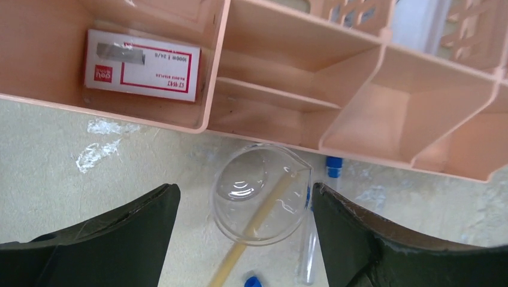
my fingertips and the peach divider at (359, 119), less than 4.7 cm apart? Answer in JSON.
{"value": false}

